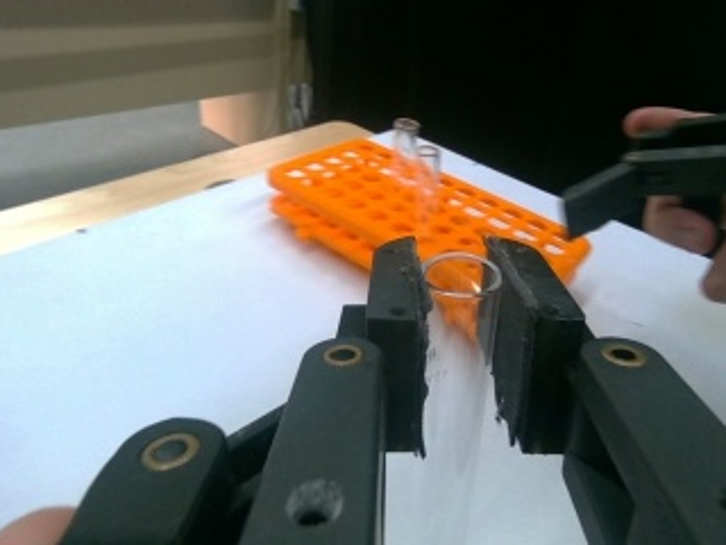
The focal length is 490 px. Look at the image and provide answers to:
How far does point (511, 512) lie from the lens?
24.2cm

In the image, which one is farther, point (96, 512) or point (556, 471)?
point (556, 471)

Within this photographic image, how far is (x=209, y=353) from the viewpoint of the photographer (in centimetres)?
31.2

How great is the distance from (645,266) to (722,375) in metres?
0.131

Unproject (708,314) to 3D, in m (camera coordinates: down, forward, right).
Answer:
(0.035, 0.382, 0.285)

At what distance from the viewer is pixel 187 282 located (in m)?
0.364

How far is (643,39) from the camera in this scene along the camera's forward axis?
2.927 ft

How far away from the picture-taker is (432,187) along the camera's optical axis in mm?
319

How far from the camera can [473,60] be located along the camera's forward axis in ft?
3.978

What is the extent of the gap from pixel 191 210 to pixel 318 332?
187 mm

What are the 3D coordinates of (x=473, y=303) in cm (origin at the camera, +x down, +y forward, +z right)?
(0.6, 9.0, 2.0)

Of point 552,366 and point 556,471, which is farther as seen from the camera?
point 556,471

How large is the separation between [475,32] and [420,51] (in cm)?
19.5

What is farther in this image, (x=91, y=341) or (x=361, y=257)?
(x=361, y=257)

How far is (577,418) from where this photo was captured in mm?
75

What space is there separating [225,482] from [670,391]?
57 mm

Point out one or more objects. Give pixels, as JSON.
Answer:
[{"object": "clear glass test tube", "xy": [454, 375]}]

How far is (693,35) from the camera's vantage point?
2.726 ft
